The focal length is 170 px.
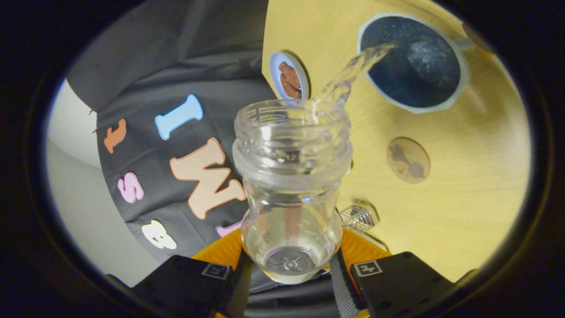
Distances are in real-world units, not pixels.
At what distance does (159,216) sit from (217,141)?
60.7 cm

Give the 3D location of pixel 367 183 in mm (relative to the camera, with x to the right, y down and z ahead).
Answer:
(211, 71, 372)

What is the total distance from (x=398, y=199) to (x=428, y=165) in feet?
0.47

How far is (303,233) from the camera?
8.6 centimetres

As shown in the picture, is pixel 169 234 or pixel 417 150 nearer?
pixel 417 150

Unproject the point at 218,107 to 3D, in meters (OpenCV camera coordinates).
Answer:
(-0.312, -0.282, 0.726)

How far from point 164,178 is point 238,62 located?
790mm

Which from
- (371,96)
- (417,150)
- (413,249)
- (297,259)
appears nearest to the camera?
(297,259)

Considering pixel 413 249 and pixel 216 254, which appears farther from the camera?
pixel 413 249

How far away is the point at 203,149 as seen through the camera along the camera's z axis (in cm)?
72.0

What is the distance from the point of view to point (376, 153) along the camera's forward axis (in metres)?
0.29

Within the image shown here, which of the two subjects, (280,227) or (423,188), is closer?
(280,227)

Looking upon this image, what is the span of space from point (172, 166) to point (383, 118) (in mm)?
873

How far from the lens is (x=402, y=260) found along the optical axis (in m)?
0.06

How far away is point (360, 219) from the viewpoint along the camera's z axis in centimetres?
35.0

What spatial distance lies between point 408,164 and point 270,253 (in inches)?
9.98

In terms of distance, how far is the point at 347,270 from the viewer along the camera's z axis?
6.8 centimetres

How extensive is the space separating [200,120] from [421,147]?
0.83 meters

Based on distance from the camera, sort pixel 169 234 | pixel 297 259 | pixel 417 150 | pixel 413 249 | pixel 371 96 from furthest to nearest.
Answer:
pixel 169 234 → pixel 413 249 → pixel 371 96 → pixel 417 150 → pixel 297 259

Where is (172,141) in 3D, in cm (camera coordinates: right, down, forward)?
(-56.6, -10.1, 71.2)

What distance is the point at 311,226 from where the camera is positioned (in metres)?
0.09

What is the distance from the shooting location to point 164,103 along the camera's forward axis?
708 millimetres

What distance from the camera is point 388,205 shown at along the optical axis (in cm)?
31.6
